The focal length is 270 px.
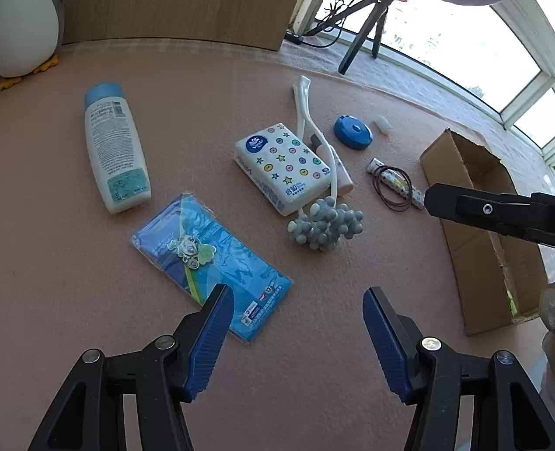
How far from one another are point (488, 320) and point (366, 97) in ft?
1.187

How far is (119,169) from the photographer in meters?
0.175

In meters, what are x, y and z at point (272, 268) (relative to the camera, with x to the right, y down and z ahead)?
(-0.004, 0.032, 0.199)

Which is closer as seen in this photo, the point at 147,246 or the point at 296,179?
the point at 147,246

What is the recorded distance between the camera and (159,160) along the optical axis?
21.6cm

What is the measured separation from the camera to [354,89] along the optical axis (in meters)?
0.379

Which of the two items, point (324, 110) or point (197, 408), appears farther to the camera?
point (324, 110)

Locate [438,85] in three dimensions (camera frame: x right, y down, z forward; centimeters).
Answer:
(44.9, -39.7, 58.8)

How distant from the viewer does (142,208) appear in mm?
192

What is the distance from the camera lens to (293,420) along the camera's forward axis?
0.152m

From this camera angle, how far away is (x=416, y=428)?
42 millimetres

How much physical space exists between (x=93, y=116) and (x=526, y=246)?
56.3 centimetres

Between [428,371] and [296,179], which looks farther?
[296,179]

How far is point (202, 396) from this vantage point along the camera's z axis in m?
0.145

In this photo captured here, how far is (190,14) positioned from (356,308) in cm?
43.5

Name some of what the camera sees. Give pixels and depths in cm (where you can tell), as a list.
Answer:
- mat [35, 269]
- white bottle [115, 147]: 17.9 cm
- blue packet [213, 257]: 18.7 cm
- tissue pack [282, 164]: 21.3 cm

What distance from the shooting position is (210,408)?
0.143 m

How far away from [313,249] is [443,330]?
0.532ft
